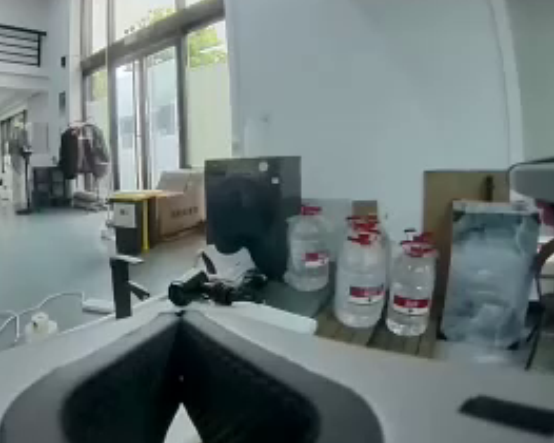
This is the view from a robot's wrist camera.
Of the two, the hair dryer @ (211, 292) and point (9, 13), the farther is point (9, 13).
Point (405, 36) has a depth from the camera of 2.19 metres.
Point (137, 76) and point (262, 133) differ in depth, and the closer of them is point (262, 133).
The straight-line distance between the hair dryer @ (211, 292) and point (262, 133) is 2.28 metres.
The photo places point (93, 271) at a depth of 2.16 metres.
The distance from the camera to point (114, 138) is 4.29 metres.
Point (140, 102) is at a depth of 3.89 metres.
